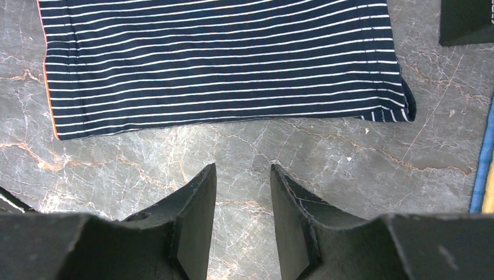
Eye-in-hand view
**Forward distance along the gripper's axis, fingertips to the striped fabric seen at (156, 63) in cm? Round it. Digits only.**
9

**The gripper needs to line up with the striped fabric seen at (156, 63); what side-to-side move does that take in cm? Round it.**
7 left

